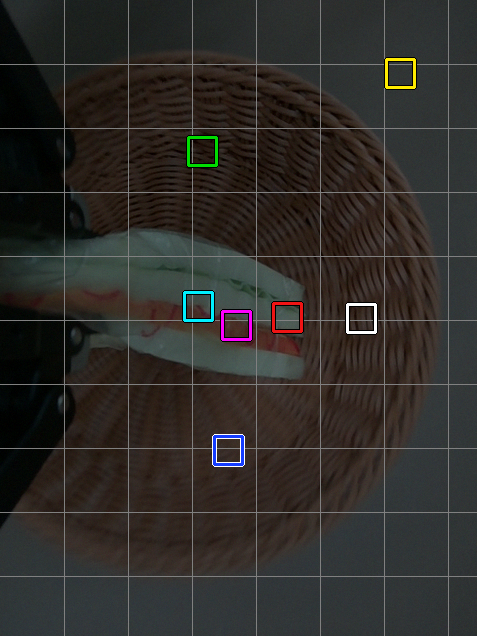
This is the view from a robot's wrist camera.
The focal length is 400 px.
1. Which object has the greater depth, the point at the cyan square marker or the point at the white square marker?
the point at the white square marker
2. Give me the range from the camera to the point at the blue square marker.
about 0.255 m
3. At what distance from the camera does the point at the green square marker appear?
about 0.267 m
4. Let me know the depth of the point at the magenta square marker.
about 0.158 m
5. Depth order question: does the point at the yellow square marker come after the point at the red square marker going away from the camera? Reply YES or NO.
YES
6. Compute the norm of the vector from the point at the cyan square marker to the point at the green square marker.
about 0.161 m
